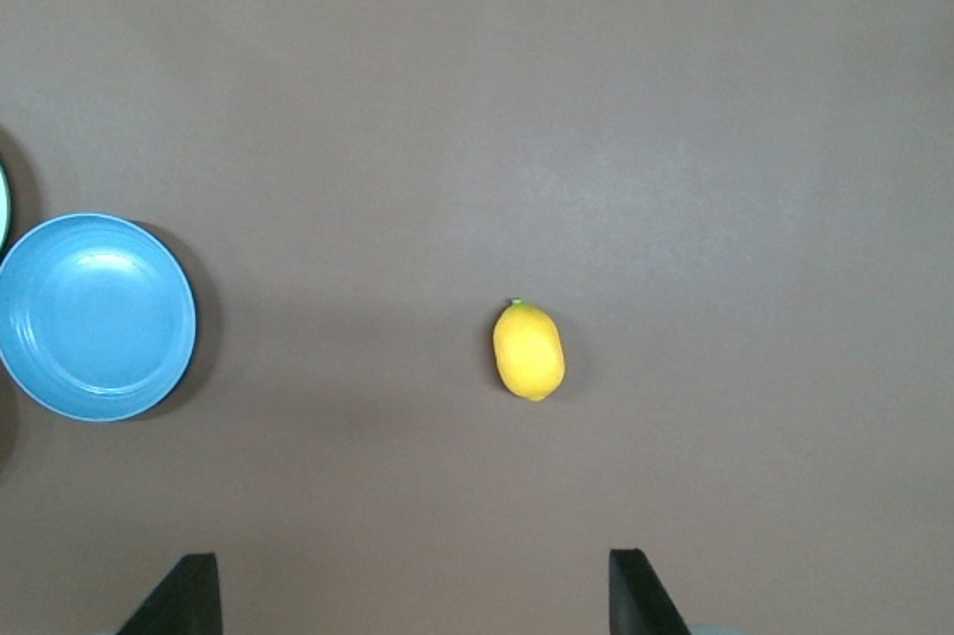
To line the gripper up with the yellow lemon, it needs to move 7.4 cm right.
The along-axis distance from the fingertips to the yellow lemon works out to 39.7 cm.
